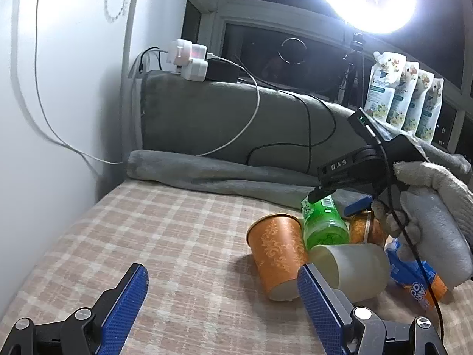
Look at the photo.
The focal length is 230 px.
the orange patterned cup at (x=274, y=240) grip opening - 5.6 centimetres
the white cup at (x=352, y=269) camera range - 20.3 centimetres
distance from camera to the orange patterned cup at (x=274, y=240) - 24.7 centimetres
